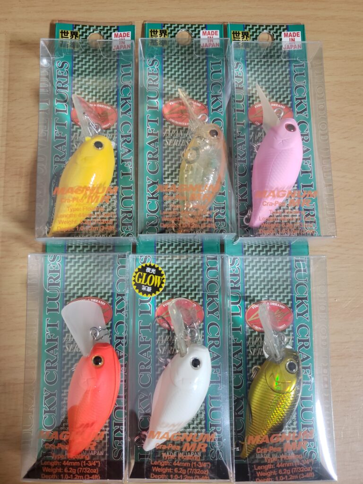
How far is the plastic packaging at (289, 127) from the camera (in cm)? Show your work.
Endpoints: (277, 41), (285, 236)
Physical span ≈ 7.8 cm
Span in the image = √((285 - 277)² + (236 - 41)²) = 195 px
Focal length ≈ 360 px
Depth = focal length · physical span / span in the image = 360 · 7.8 / 195 = 14.4 cm
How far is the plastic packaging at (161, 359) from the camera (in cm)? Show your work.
Endpoints: (179, 255), (179, 479)
Physical span ≈ 8.4 cm
Span in the image = 479 - 255 = 224 px
Depth = focal length · physical span / span in the image = 360 · 8.4 / 224 = 13.5 cm
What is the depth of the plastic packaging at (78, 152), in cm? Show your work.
Endpoints: (85, 40), (85, 238)
Physical span ≈ 7.8 cm
Span in the image = 238 - 40 = 198 px
Depth = focal length · physical span / span in the image = 360 · 7.8 / 198 = 14.2 cm
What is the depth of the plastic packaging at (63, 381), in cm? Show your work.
Endpoints: (79, 252), (75, 481)
Physical span ≈ 8.6 cm
Span in the image = √((79 - 75)² + (481 - 252)²) = 229 px
Depth = focal length · physical span / span in the image = 360 · 8.6 / 229 = 13.5 cm
